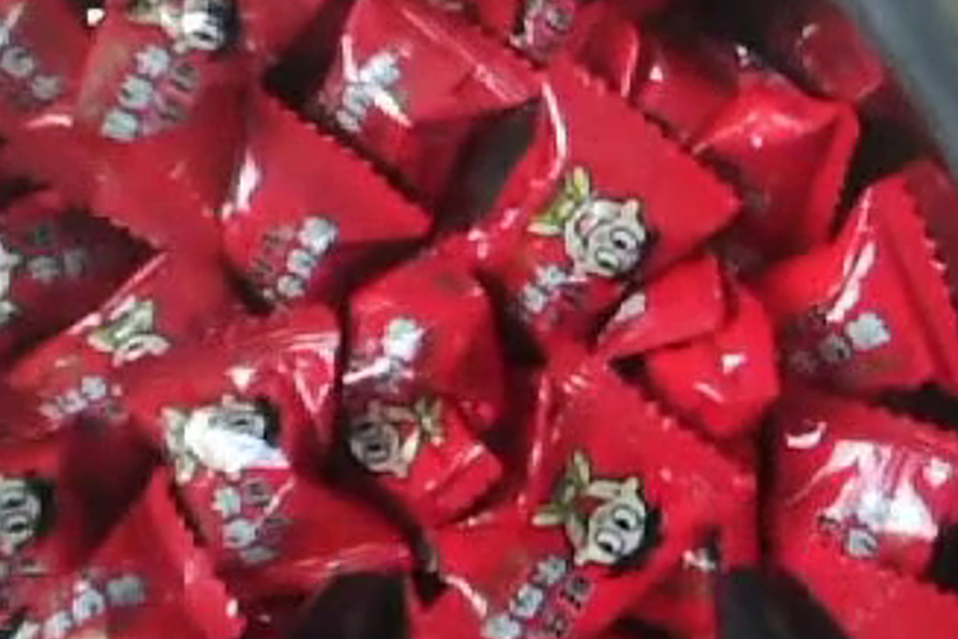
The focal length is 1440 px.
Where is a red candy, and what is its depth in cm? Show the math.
Pixel: (871, 482)
Edge pixels: (774, 480), (957, 523)
Size in the image = √((957 - 774)² + (523 - 480)²) = 188 px
True size ≈ 2.4 cm
Distance from the camera = focal length × true size / size in the image = 1440 × 2.4 / 188 = 18.4 cm
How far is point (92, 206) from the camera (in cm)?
19.6
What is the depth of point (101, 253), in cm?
20.7
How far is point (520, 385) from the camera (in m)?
0.197
